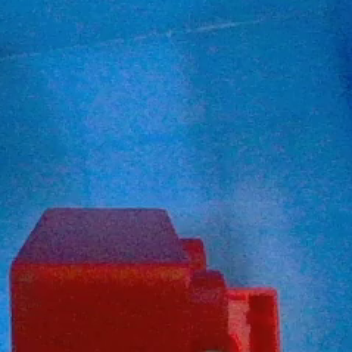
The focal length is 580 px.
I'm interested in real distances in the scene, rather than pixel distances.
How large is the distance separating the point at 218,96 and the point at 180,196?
0.034 metres

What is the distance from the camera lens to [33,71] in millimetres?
179

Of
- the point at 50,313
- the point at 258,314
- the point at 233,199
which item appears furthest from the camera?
the point at 233,199

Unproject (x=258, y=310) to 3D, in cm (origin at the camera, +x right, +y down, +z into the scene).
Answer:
(2.1, 3.5, 15.4)

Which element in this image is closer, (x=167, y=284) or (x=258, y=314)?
(x=167, y=284)

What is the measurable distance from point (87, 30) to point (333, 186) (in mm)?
87

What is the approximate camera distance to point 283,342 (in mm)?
169

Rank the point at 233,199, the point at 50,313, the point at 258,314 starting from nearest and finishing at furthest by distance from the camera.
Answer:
the point at 50,313
the point at 258,314
the point at 233,199

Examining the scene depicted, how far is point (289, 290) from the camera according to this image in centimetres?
17.2

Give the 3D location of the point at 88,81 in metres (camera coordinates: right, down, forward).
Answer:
(-0.028, -0.030, 0.180)

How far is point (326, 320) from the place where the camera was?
171mm

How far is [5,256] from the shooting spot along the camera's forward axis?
16.9cm

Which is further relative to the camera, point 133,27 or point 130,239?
point 133,27

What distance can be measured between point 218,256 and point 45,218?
3.95 inches

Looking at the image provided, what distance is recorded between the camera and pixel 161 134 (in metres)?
0.179

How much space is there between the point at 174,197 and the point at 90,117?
3.6 cm

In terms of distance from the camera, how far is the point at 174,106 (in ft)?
0.592

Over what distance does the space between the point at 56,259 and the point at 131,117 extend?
123 mm

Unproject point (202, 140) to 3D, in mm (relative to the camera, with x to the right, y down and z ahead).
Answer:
(8, -11, 179)

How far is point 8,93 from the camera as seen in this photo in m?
0.178

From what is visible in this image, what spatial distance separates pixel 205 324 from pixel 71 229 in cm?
2.3

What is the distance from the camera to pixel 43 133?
177 millimetres

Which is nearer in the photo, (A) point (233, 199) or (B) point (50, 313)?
(B) point (50, 313)
